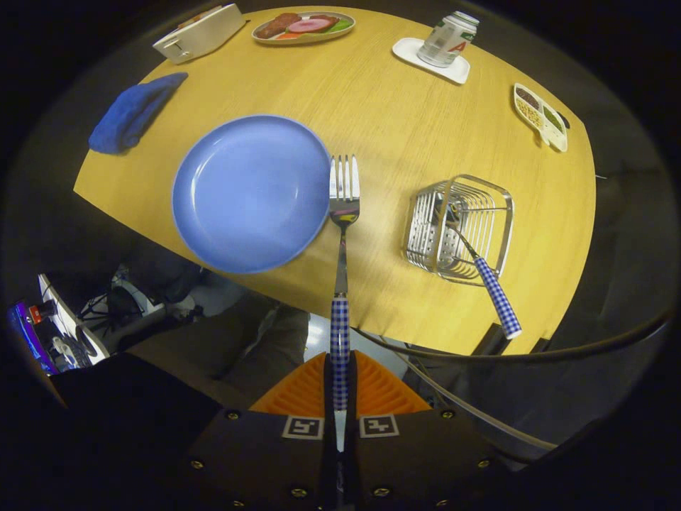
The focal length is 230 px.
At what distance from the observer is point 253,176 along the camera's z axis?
10.25 inches

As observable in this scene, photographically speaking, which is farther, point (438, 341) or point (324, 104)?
point (438, 341)

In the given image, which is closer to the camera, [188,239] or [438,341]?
[188,239]

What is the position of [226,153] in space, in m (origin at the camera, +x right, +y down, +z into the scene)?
(-0.146, -0.152, 0.247)

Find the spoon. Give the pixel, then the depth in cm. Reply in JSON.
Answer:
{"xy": [492, 294], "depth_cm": 16.7}

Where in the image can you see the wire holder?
[464,224]

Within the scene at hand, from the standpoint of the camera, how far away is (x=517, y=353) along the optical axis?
31.5 centimetres

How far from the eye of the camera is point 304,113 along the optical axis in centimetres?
25.3

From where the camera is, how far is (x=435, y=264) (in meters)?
0.19

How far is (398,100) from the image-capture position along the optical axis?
0.819ft

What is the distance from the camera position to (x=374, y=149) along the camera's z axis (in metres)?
0.26

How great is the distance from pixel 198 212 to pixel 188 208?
16 mm

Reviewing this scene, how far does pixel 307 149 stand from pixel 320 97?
0.349ft

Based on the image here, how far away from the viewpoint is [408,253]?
0.26 metres

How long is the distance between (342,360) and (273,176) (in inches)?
9.55

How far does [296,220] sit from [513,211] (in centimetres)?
23.4

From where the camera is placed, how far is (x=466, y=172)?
0.27 m

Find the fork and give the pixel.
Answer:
(341, 235)

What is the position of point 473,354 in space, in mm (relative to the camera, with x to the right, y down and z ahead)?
(224, 188, 311)
